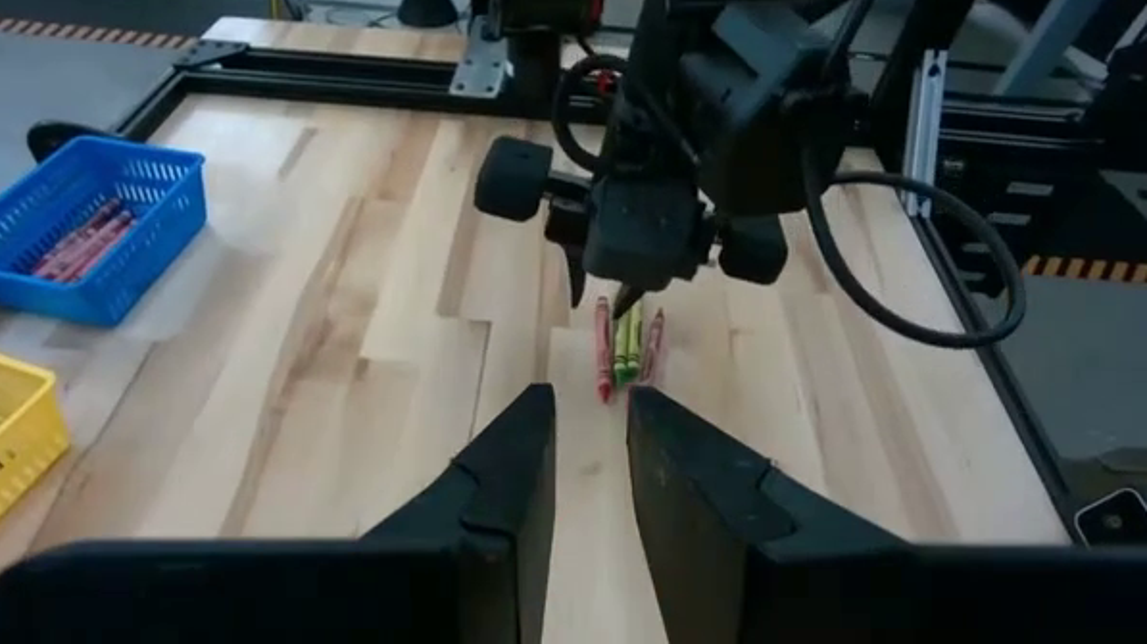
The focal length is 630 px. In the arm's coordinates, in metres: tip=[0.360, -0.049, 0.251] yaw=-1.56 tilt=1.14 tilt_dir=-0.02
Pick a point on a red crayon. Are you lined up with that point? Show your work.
Red crayon: pixel (602, 300)
Where the gripper would land, going straight down: below the picture
Gap right in the picture ≈ 0.054 m
Gap up in the picture ≈ 0.273 m
Picture right, in the arm's axes = (cos(yaw), sin(yaw)) = (cos(-1.56), sin(-1.56)) = (0.011, -1.000)
Picture up, in the arm's axes = (-sin(yaw), cos(yaw)) = (1.000, 0.011)
Move = gap right × picture right + gap up × picture up = 0.054 × (0.011, -1.000) + 0.273 × (1.000, 0.011) = (0.274, -0.051) m
Goal = tip + move = (0.360, -0.049) + (0.274, -0.051) = (0.634, -0.100) m
Length of the move = √(0.274² + (-0.051)²) = 0.279 m
Lined up (within 0.02 m)? 0.279 ≥ 0.02, so no
